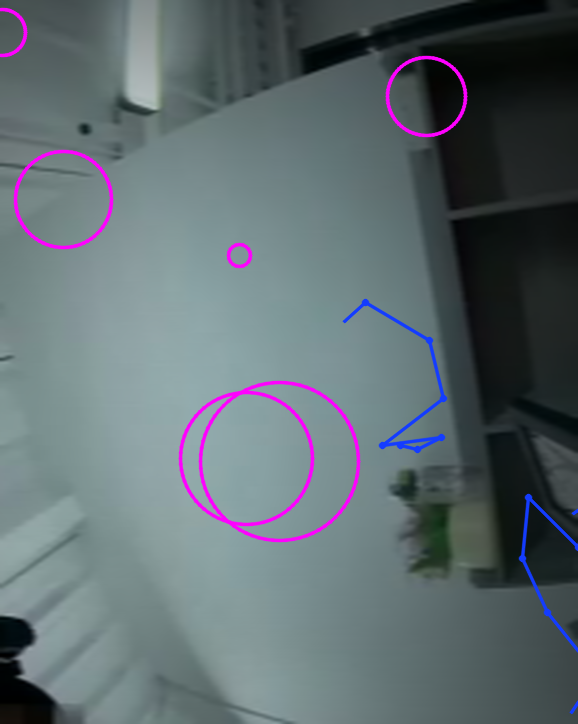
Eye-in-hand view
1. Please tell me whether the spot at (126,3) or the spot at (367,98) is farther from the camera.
The more distant is the spot at (126,3).
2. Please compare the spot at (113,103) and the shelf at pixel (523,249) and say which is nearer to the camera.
The shelf at pixel (523,249) is closer to the camera.
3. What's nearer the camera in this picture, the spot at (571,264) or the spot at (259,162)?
That's the spot at (571,264).
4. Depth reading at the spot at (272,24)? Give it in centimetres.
Somewhere near 278.6 cm.
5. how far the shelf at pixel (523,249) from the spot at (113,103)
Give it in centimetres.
roughly 213.3 cm
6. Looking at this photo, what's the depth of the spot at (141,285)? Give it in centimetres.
94.5 cm, roughly.
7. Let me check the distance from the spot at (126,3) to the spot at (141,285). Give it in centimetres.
I'd say 135.0 cm.
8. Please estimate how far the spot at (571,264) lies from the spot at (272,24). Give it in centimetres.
About 370.4 cm apart.
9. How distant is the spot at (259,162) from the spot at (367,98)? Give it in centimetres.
24.1 cm
